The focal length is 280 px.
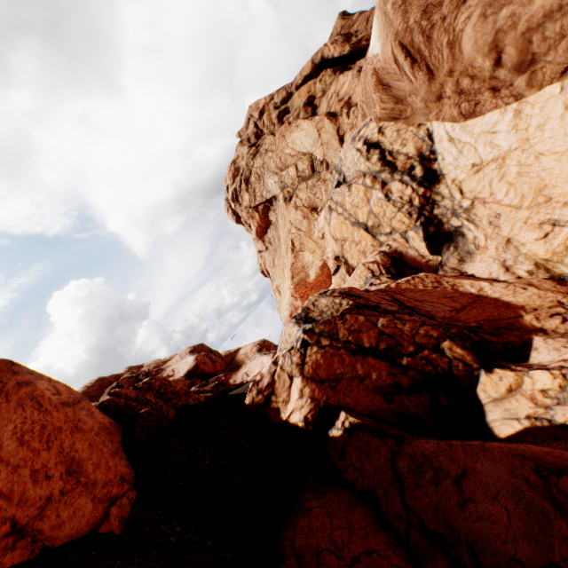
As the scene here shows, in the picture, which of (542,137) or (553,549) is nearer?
(553,549)

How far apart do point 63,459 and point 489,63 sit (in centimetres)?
1811

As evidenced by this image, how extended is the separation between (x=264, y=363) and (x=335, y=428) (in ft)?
125

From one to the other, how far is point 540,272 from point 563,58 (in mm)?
7251

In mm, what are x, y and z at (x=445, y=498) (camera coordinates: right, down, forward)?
(2623, 3490, 4625)

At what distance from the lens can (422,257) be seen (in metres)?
13.9

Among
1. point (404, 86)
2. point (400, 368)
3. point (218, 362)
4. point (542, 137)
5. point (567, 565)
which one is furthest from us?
point (218, 362)

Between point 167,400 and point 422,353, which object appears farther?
point 167,400

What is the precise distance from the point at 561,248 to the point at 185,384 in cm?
4718

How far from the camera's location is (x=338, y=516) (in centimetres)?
558

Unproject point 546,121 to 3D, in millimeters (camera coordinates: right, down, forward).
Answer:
(9415, -5846, 10195)

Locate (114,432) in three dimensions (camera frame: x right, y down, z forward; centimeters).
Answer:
(-453, 396, 757)

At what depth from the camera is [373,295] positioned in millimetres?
11094

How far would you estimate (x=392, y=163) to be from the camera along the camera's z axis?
15195 mm

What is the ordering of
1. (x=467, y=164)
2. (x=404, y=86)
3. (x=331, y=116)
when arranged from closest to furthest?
(x=467, y=164)
(x=404, y=86)
(x=331, y=116)

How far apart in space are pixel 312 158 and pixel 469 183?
1857 centimetres

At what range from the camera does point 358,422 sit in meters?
6.78

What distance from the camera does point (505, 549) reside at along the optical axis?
3.67 m

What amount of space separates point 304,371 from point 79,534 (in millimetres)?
5796

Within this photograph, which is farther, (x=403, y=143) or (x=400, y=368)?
(x=403, y=143)

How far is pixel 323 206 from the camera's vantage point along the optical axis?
88.7 ft

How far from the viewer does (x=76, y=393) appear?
7.84 metres

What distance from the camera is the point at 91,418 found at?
7.26 meters
